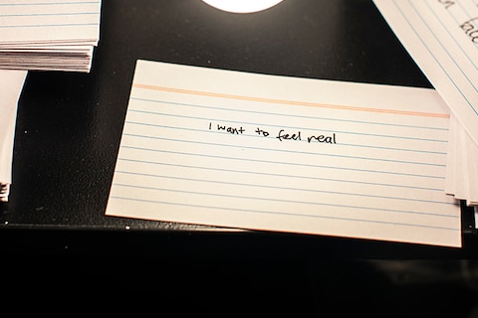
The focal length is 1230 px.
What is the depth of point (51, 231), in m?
0.43
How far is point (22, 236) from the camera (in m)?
0.43
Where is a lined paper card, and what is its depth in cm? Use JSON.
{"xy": [286, 155], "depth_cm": 44.8}
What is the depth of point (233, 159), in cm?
44.7
